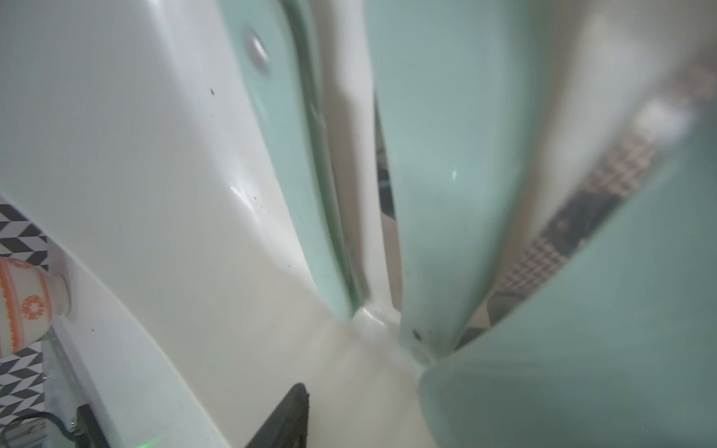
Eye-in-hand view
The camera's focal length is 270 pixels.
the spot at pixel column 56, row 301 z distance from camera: 12.5 inches
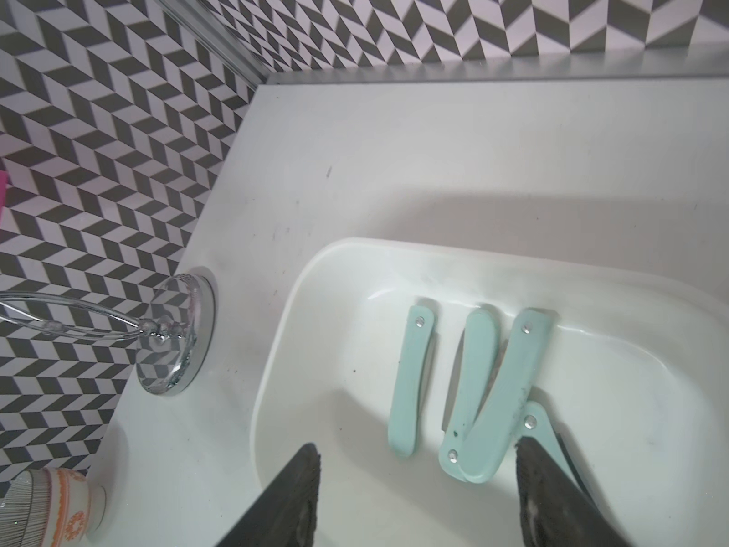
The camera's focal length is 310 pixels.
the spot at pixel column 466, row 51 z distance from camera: 11.1 inches
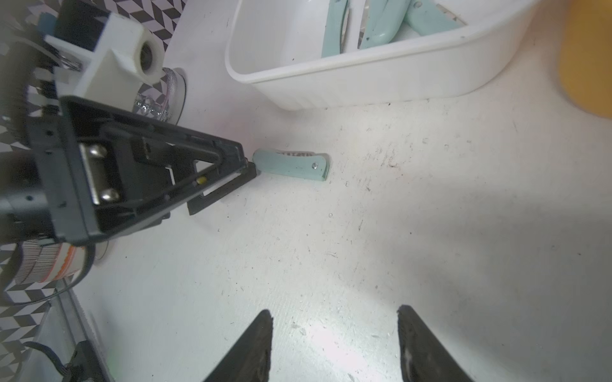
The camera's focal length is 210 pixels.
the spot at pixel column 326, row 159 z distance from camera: 7.8 inches
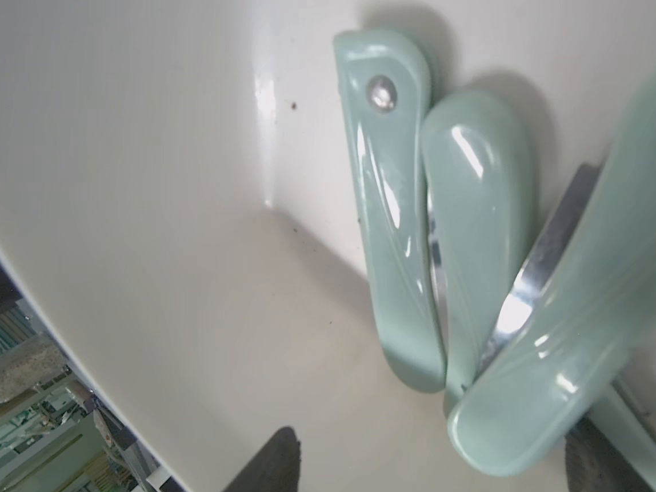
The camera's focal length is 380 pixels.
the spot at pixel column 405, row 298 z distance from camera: 4.3 inches
